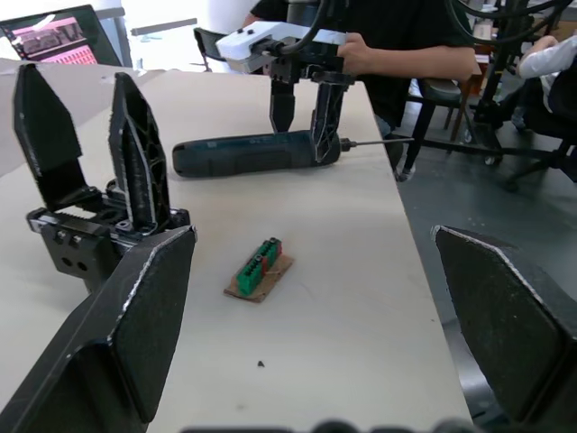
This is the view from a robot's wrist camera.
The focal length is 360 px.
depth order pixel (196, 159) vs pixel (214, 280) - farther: pixel (196, 159)
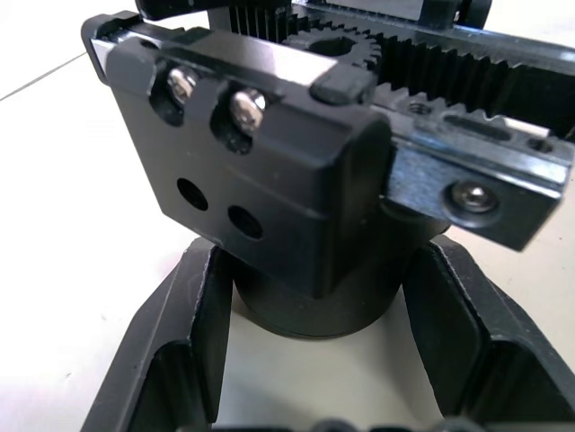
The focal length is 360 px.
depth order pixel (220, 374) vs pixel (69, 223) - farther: pixel (69, 223)
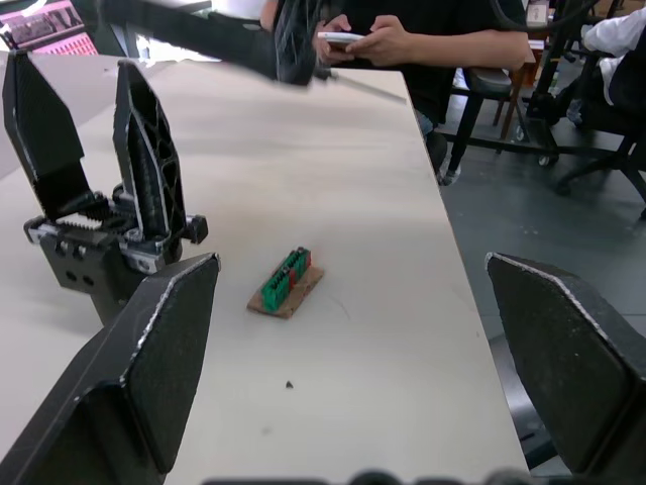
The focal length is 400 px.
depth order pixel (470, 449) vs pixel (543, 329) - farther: pixel (470, 449)
